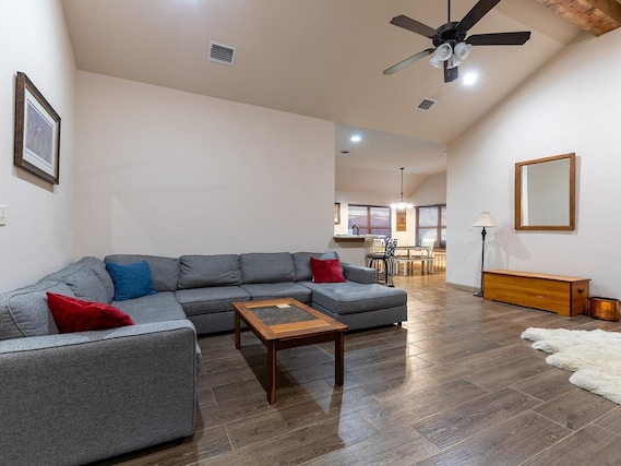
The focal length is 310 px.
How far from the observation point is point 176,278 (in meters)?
3.73

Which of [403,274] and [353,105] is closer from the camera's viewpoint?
[353,105]

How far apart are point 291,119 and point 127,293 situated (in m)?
3.28

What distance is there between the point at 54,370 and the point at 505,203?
19.8 feet

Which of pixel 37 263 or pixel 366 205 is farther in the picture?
pixel 366 205

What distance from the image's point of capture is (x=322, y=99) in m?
4.61

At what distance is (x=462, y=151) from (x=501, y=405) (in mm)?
5094

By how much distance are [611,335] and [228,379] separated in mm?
3892

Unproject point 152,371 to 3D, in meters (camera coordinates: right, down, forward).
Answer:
(-0.78, 0.69, 1.54)

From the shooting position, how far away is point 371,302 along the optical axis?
3.42 m

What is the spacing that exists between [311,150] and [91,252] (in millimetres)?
3296

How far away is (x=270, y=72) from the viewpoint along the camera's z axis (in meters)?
4.04

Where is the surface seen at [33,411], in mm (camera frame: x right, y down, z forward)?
(-1173, 757, 1326)

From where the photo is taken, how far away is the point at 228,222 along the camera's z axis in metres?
4.39

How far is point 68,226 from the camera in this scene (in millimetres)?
3244

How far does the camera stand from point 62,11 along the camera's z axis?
298 centimetres

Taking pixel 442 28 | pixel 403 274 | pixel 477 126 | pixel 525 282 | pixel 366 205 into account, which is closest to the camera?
pixel 442 28

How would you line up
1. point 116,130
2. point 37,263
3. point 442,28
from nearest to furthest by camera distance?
point 37,263, point 442,28, point 116,130

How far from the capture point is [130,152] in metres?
3.85

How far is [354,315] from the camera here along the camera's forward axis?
3364 millimetres

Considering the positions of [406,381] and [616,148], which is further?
[616,148]

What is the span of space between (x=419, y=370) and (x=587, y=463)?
3.65 ft

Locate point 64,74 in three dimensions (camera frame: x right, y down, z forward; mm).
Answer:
(-2411, -1558, 3071)
